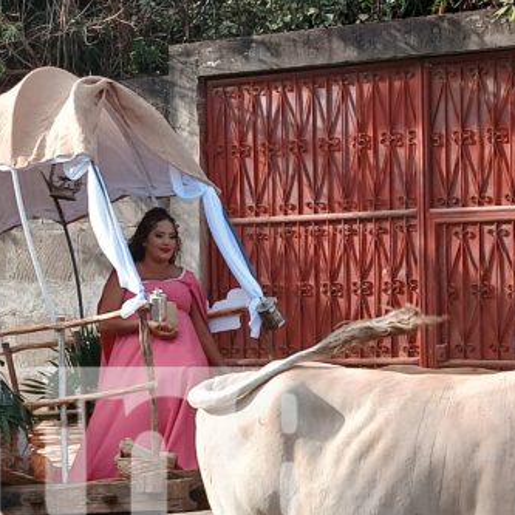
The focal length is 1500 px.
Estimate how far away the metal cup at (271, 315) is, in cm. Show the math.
Opposite edges: (262, 297), (277, 329)
Actual span ≈ 16.6 cm
Span in the image = √((277 − 262)² + (329 − 297)²) = 35 px
Distance = focal length × actual span / span in the image = 1500 × 16.6 / 35 = 711.4 cm
